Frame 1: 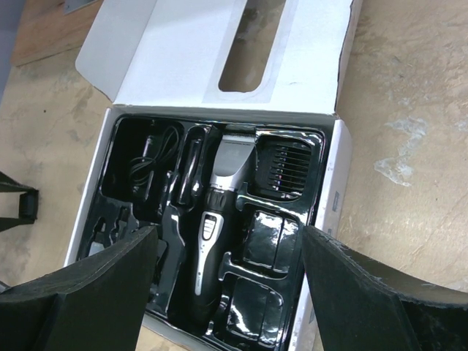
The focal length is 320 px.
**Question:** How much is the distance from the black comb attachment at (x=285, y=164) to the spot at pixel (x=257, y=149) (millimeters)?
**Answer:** 34 mm

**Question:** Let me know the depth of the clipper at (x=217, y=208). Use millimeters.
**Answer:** 285 mm

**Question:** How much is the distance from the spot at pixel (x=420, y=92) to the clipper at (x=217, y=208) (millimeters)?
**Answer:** 201 mm

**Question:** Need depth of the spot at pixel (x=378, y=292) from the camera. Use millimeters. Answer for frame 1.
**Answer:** 72 mm

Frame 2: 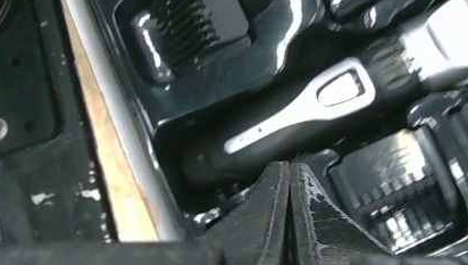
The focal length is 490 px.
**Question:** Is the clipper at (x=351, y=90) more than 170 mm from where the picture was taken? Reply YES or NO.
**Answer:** YES

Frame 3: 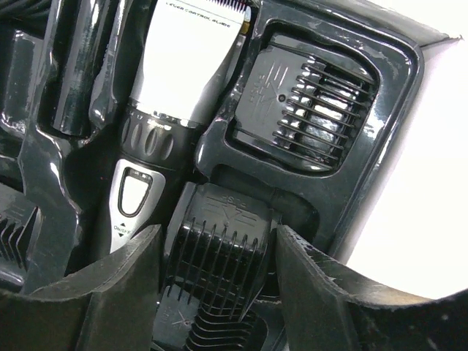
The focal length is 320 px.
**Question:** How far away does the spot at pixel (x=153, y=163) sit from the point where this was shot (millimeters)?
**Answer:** 140 mm

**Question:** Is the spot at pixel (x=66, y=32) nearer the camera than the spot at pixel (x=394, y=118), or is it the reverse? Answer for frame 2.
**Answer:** the spot at pixel (x=394, y=118)

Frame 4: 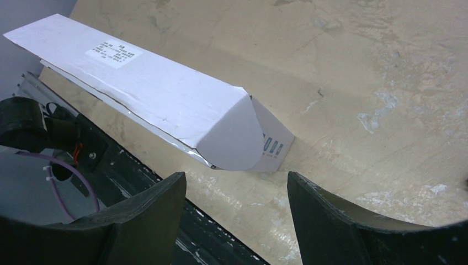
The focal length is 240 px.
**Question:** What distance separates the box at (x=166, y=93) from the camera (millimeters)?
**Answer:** 172 mm

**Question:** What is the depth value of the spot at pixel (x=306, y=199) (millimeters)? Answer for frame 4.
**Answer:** 105 mm

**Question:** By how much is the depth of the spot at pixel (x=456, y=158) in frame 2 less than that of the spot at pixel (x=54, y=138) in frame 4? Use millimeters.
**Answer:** 255 mm

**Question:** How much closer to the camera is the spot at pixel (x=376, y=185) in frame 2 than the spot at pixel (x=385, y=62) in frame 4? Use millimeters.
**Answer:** 116 mm

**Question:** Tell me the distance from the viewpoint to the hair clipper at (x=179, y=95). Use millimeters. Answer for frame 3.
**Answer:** 135 mm

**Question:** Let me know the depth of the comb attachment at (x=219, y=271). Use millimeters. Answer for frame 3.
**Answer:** 143 mm

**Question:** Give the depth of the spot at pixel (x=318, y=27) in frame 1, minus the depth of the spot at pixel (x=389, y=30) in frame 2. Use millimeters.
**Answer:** 49 mm

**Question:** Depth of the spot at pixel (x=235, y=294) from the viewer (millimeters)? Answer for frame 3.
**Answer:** 146 mm

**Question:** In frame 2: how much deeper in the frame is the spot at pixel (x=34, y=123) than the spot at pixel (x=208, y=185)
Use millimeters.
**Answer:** 57 mm

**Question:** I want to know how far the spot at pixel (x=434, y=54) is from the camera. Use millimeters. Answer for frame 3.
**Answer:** 116 mm

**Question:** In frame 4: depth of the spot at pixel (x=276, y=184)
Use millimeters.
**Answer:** 362 mm

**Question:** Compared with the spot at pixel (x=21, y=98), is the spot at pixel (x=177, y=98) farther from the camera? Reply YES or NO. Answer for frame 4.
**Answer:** NO

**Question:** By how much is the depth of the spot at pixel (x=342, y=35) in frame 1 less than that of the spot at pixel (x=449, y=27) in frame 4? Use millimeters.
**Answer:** 51 mm

